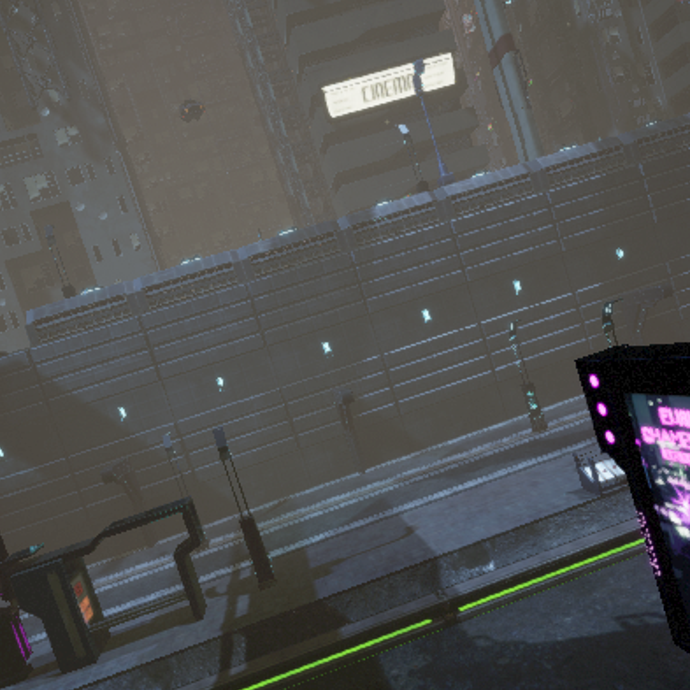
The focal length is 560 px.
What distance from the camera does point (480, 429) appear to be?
108 ft

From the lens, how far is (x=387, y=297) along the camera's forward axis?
3206 cm

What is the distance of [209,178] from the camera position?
6829 centimetres

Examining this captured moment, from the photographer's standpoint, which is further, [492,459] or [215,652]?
[492,459]

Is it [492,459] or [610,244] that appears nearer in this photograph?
[492,459]

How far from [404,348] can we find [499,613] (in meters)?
18.8

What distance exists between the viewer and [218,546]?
82.1ft

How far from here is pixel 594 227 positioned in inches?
1353

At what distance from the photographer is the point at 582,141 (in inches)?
2081

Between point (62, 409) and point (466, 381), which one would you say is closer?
point (62, 409)

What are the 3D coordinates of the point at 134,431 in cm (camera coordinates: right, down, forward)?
(-1147, 474, 2978)

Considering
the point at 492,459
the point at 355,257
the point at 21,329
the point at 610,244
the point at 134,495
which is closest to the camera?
the point at 492,459

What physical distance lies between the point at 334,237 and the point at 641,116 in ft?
99.8

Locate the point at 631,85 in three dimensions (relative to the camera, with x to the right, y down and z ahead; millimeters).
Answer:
(22515, -20262, 47383)

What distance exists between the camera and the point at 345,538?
21.0 meters

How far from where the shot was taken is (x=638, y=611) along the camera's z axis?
513 inches

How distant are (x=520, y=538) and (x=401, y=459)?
566 inches

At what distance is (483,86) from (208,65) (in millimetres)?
32662

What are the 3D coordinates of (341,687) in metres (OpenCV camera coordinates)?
(-0.09, 8.59, 13.35)

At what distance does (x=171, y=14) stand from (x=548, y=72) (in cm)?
4501

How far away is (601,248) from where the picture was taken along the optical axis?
34.4m

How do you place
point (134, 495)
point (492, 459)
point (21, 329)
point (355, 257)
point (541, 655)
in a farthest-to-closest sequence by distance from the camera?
point (21, 329) → point (355, 257) → point (134, 495) → point (492, 459) → point (541, 655)

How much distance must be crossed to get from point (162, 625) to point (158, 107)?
6898 cm
